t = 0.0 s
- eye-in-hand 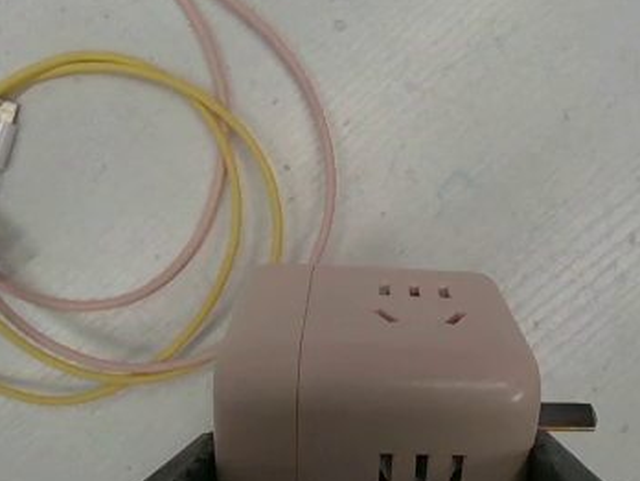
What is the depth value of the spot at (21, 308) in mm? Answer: 237
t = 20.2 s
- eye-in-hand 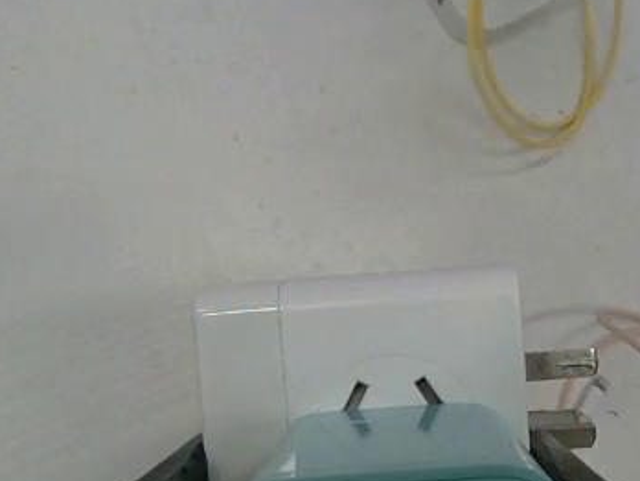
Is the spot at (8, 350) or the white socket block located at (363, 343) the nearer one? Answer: white socket block located at (363, 343)
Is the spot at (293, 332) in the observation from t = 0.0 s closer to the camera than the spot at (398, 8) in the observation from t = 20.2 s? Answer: yes
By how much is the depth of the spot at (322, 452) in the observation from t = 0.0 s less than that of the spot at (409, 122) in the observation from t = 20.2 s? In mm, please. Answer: 207
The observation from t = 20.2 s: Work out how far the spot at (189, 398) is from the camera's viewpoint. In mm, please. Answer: 280
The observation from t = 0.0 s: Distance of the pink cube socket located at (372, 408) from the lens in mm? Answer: 118
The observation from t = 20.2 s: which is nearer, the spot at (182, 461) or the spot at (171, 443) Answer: spot at (182, 461)
